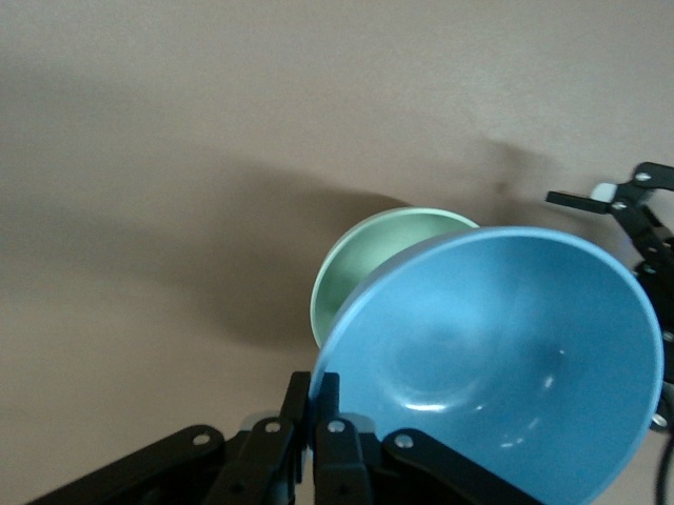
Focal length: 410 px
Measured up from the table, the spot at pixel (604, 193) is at five centimetres.
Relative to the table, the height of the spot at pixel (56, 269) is zero centimetres.
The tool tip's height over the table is fifteen centimetres.
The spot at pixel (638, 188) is seven centimetres above the table.
